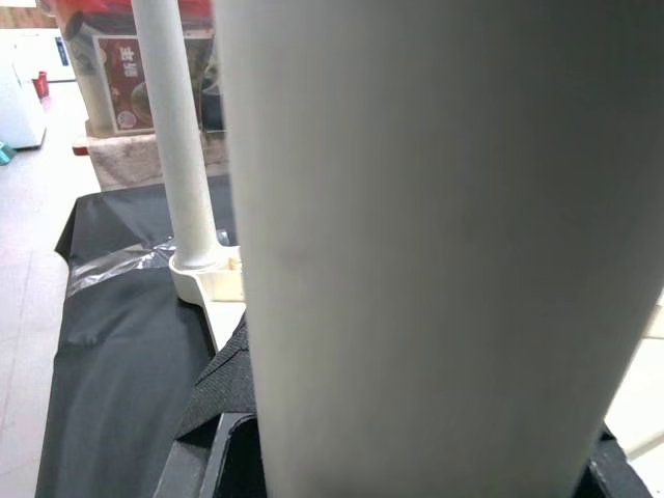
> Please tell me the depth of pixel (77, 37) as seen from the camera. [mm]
It's 778 mm away.
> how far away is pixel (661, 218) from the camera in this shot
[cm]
About 6.0 cm from the camera.
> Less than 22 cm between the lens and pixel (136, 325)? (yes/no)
No
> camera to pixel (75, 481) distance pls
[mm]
Somewhere near 212 mm.
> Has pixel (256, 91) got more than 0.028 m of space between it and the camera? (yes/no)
Yes
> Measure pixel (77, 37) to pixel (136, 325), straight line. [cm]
It comes to 73.2 cm.
